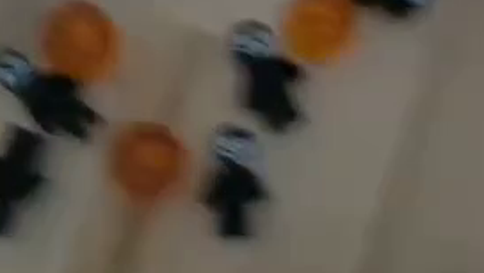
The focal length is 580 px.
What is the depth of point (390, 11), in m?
0.19
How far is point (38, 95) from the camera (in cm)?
17.6
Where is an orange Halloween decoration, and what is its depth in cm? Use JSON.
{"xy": [79, 38], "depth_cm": 17.9}
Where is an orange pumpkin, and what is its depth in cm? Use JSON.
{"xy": [150, 154], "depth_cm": 18.4}
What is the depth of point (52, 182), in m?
0.18
